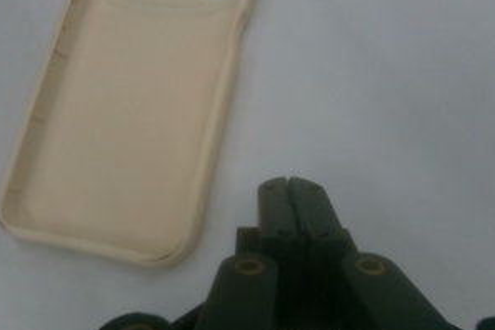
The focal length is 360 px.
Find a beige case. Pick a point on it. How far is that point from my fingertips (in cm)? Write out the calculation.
Where the fingertips would meet: at (283, 203), depth ~ 11.2 cm
Beige case: at (104, 190), depth ~ 14.9 cm
Forward = object depth - fingertip depth = 14.9 - 11.2 = 3.7 cm
Right of the fingertips ~ -7.1 cm
Down from the fingertips ~ -0.3 cm
Distance = sqrt(forward**2 + right**2 + down**2) = sqrt(3.7**2 + (-7.1)**2 + (-0.3)**2) = 8.0 cm
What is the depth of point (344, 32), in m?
0.154
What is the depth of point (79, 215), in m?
0.148
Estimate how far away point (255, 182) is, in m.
0.143
